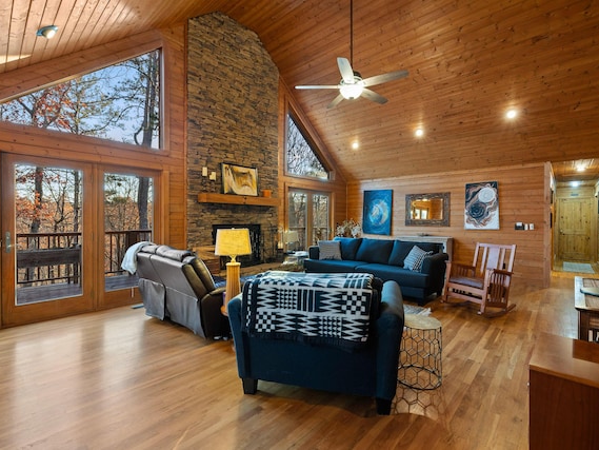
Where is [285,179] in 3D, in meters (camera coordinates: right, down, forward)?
(-0.31, -1.06, 7.25)

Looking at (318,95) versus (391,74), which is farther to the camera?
(318,95)

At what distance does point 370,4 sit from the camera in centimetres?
476

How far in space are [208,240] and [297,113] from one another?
12.5ft

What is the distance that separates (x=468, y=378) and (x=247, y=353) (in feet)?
5.82

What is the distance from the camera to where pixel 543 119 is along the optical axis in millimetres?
5114

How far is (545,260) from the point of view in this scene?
18.9 feet

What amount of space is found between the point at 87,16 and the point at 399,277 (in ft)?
16.6

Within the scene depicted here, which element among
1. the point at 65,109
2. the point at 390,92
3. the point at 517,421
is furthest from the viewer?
the point at 390,92

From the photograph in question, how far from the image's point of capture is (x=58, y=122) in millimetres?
4101

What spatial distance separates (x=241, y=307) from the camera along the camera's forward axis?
214cm

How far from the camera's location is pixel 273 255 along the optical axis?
6.82 m

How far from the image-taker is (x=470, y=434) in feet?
5.91

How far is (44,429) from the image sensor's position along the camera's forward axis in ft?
6.31

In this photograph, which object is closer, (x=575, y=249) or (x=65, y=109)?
(x=65, y=109)

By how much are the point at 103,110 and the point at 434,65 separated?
522cm

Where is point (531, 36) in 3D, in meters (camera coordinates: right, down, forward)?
(3.29, -2.67, 4.24)

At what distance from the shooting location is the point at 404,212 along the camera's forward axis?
7817 millimetres

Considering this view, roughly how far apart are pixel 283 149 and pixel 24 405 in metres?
6.03

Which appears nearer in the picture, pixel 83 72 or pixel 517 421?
pixel 517 421

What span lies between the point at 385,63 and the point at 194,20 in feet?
11.2

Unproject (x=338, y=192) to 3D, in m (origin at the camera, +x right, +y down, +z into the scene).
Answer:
(1.12, -0.93, 8.73)

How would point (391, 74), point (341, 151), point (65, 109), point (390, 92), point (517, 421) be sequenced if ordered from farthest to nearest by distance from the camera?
1. point (341, 151)
2. point (390, 92)
3. point (65, 109)
4. point (391, 74)
5. point (517, 421)
